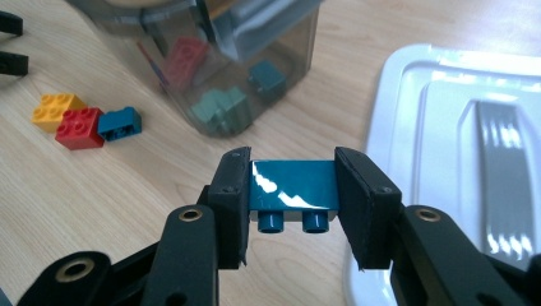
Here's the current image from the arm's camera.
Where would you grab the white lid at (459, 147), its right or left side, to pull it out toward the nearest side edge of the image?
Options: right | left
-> right
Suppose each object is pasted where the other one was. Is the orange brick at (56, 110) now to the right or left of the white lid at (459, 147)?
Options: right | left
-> right
